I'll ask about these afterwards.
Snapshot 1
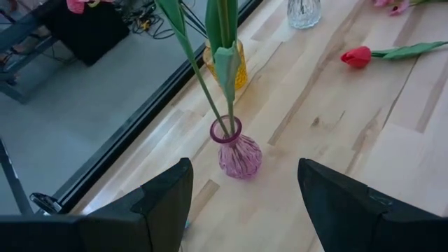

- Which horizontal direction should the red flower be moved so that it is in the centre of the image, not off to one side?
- left
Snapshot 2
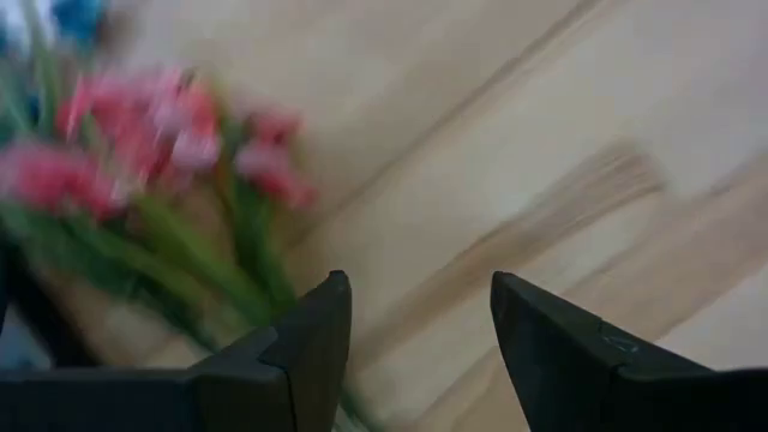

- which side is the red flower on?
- left
